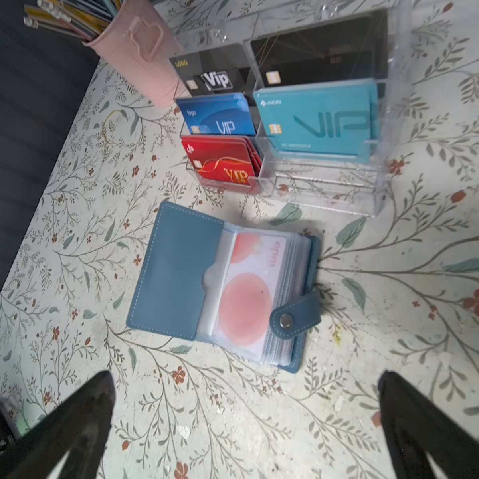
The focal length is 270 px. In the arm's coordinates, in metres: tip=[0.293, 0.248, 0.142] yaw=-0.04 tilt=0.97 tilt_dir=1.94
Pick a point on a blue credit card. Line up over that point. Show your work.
Blue credit card: pixel (218, 113)
Spot straight below the gripper: (332, 368)
Gap right in the picture ≈ -0.062 m
Gap up in the picture ≈ 0.200 m
Picture right, in the arm's axes = (cos(yaw), sin(yaw)) = (cos(-0.04), sin(-0.04)) = (0.999, -0.040)
Picture up, in the arm's axes = (-sin(yaw), cos(yaw)) = (0.040, 0.999)
Move = gap right × picture right + gap up × picture up = -0.062 × (0.999, -0.040) + 0.200 × (0.040, 0.999) = (-0.054, 0.202) m
Goal = tip + move = (0.293, 0.248) + (-0.054, 0.202) = (0.239, 0.450) m
Distance to move = √((-0.054)² + 0.202²) = 0.209 m
Already lined up (within 0.02 m)? 0.209 ≥ 0.02, so no
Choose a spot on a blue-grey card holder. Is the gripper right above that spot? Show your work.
Blue-grey card holder: pixel (167, 301)
Spot straight below the gripper: (332, 368)
Gap right in the picture ≈ -0.122 m
Gap up in the picture ≈ 0.049 m
Picture right, in the arm's axes = (cos(yaw), sin(yaw)) = (cos(-0.04), sin(-0.04)) = (0.999, -0.040)
Picture up, in the arm's axes = (-sin(yaw), cos(yaw)) = (0.040, 0.999)
Move = gap right × picture right + gap up × picture up = -0.122 × (0.999, -0.040) + 0.049 × (0.040, 0.999) = (-0.120, 0.054) m
Goal = tip + move = (0.293, 0.248) + (-0.120, 0.054) = (0.173, 0.302) m
Distance to move = √((-0.120)² + 0.054²) = 0.132 m
Lined up (within 0.02 m)? 0.132 ≥ 0.02, so no
